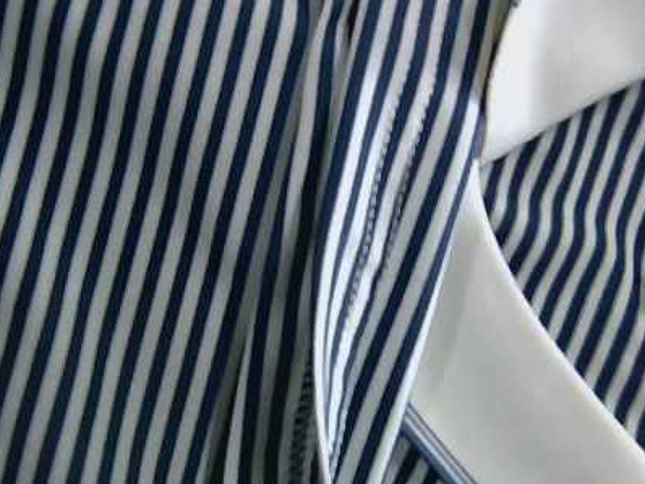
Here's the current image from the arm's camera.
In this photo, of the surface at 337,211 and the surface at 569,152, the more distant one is the surface at 569,152.
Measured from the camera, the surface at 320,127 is 0.166 m away.
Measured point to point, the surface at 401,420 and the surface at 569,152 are 0.080 m apart.
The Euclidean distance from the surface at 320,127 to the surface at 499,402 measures 0.075 m.
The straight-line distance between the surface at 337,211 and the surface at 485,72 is 0.049 m.
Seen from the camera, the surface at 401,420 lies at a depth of 0.164 m.
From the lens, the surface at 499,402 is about 0.175 m away.
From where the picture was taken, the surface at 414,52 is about 0.174 m away.
